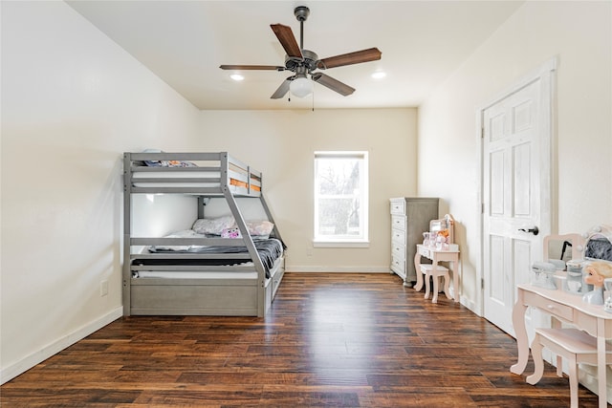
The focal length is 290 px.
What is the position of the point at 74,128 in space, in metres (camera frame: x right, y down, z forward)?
(-1.78, -0.58, 2.22)

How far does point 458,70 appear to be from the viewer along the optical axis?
3201mm

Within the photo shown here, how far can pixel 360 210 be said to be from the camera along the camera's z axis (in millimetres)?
4773

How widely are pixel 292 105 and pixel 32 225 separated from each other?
337 centimetres

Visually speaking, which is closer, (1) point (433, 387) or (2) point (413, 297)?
(1) point (433, 387)

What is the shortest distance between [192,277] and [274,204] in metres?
2.04

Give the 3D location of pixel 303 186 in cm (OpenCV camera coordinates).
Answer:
(-4, -27, 459)

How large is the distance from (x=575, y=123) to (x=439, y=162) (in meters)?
1.95

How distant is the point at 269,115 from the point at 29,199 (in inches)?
129

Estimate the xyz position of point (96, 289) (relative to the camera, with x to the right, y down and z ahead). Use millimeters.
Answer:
(-1789, 725, 2471)

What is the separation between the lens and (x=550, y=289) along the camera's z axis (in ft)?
5.35

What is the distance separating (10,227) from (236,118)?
330 centimetres

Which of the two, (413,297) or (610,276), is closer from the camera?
(610,276)

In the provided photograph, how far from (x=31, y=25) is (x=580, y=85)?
3491mm

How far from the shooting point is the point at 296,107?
14.7 ft

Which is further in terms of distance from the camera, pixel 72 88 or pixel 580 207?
pixel 72 88

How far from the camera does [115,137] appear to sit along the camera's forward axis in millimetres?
2688

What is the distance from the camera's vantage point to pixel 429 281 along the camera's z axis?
3570mm

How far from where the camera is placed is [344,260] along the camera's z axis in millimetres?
4559

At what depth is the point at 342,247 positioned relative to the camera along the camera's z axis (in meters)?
4.55

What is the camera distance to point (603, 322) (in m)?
1.27

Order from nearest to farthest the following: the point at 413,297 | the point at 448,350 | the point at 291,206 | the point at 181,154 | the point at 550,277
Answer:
the point at 550,277
the point at 448,350
the point at 181,154
the point at 413,297
the point at 291,206

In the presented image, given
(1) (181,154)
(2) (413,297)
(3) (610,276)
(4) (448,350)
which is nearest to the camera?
(3) (610,276)
